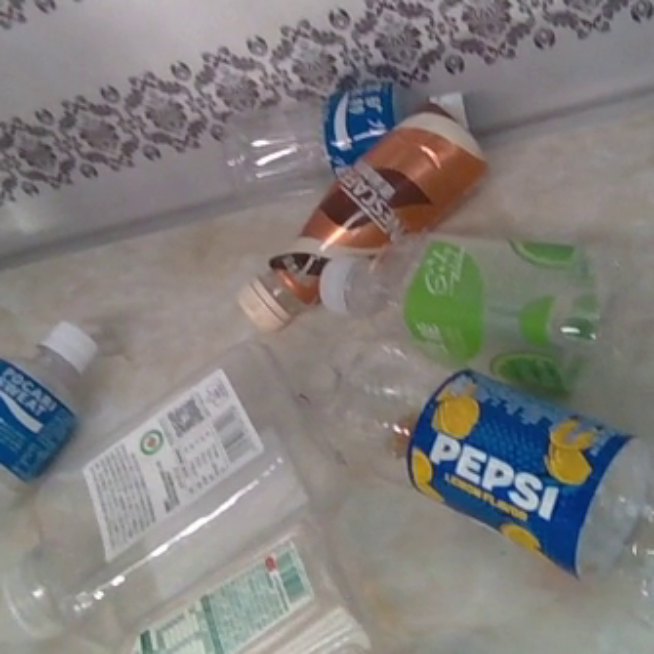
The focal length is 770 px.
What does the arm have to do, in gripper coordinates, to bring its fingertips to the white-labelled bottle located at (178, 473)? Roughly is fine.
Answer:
0.08 m left, 0.18 m down, 0.20 m forward
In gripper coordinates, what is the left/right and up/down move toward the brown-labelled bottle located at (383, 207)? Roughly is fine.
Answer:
0.02 m right, 0.10 m down
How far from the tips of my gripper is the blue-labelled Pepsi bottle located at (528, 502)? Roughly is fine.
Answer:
0.20 m
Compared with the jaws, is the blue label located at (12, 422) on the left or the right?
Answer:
Left
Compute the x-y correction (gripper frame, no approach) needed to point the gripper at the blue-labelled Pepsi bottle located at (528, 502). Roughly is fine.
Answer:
0.07 m right, 0.13 m down
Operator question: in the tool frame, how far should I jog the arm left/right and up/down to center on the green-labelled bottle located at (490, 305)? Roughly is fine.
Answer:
0.07 m right, 0.10 m down
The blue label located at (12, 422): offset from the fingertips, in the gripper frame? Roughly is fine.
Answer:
0.18 m left, 0.20 m down, 0.27 m forward
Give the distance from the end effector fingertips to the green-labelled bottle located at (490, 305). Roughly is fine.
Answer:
0.26 m
